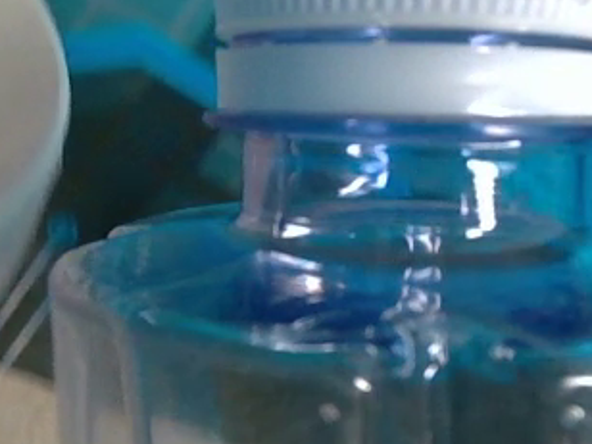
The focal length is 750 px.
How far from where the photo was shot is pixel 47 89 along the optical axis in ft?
0.780

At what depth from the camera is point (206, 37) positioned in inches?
15.40

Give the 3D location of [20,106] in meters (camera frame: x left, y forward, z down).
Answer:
(0.084, 0.242, -0.035)

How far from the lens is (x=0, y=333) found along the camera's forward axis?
506 millimetres

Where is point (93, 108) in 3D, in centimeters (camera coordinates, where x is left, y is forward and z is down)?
(10.6, 41.4, -6.0)

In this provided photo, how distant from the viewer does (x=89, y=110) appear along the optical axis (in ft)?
1.362

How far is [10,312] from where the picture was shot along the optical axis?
49.6 centimetres

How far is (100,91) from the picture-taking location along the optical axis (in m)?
0.408

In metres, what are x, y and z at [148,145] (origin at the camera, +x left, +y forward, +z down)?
(0.080, 0.427, -0.042)

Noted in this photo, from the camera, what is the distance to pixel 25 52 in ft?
0.841

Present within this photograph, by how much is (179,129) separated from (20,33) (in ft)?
0.534

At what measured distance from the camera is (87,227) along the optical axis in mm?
460

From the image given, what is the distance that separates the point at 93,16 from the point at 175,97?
0.057 m

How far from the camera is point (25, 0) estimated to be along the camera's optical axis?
0.267 meters
